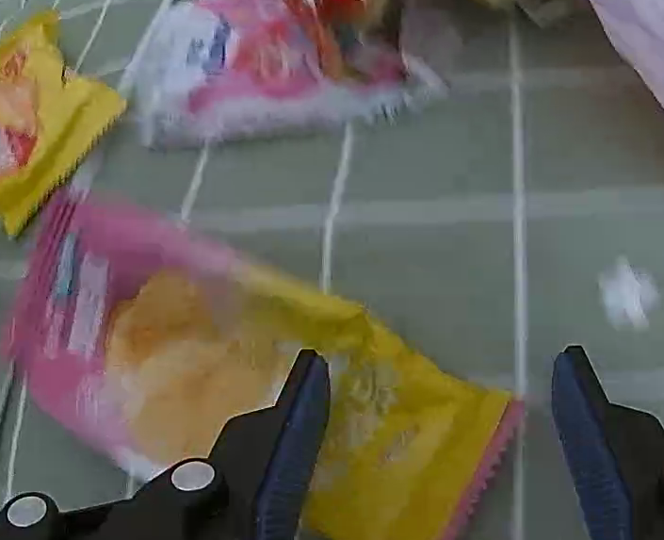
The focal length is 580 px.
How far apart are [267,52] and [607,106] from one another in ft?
0.371

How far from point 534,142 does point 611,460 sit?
0.097 m

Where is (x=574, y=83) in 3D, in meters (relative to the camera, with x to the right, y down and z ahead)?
(0.070, -0.054, 0.154)

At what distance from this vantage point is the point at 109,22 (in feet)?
0.806

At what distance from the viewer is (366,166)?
0.536 ft

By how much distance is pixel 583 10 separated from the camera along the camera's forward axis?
6.46 inches

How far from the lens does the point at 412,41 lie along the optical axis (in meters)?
0.175

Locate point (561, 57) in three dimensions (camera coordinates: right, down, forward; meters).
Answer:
(0.069, -0.065, 0.159)

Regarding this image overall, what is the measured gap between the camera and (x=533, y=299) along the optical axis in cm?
13.2

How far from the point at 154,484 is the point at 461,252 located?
9.4 cm

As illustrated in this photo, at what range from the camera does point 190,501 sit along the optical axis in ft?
0.251

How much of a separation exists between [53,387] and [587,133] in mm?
169

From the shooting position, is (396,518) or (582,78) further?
(582,78)

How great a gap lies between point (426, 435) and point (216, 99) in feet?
0.414

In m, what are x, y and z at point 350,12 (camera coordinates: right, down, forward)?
(0.003, -0.072, 0.154)

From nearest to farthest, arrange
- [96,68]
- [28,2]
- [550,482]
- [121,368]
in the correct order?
[550,482] → [121,368] → [96,68] → [28,2]

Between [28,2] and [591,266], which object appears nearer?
[591,266]

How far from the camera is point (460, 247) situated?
5.64 inches

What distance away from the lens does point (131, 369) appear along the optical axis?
0.470 feet

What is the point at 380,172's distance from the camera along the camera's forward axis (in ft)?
0.527

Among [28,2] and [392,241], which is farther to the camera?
[28,2]

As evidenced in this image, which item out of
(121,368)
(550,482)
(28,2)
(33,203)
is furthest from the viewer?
(28,2)

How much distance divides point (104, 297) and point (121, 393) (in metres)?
0.026
